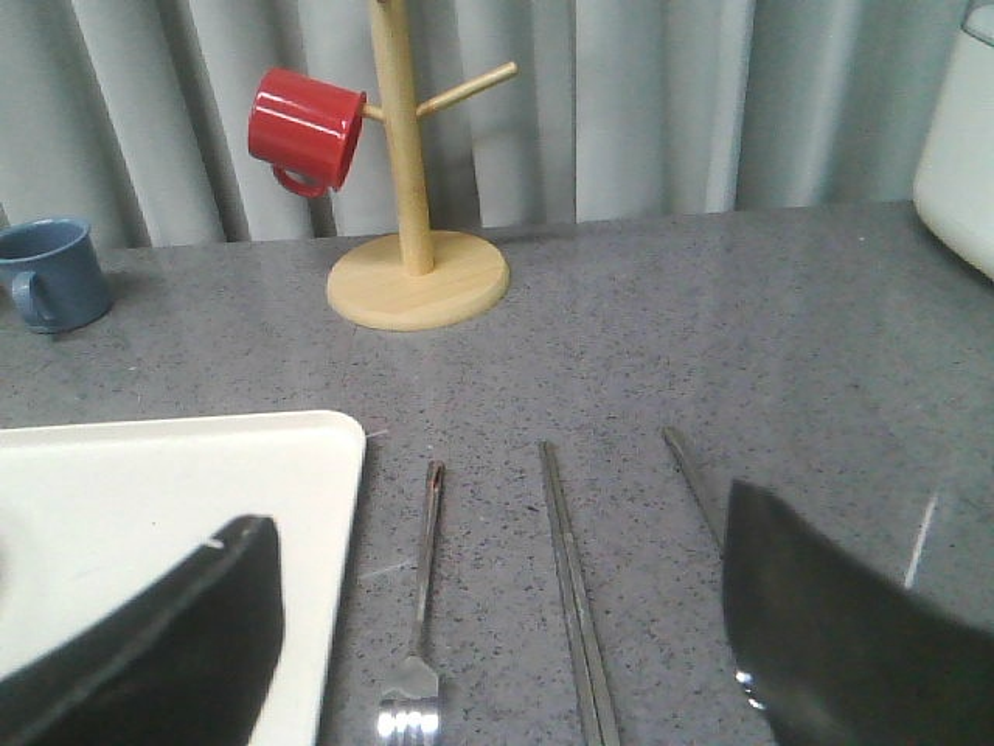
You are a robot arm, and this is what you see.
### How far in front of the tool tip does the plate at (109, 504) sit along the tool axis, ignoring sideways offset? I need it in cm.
I'd say 27.9 cm.

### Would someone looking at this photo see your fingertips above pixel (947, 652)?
Yep.

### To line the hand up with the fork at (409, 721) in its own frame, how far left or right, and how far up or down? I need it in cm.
To line the gripper up with the fork at (409, 721) in its own frame, it should move 3.9 cm to the left and 18.6 cm down.

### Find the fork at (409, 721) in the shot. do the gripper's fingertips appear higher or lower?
In the shot, the gripper's fingertips appear higher than the fork at (409, 721).

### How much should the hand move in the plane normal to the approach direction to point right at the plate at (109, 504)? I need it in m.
The gripper should go 0.221 m to the left and 0.161 m down.

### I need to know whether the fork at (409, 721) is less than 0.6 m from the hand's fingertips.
Yep

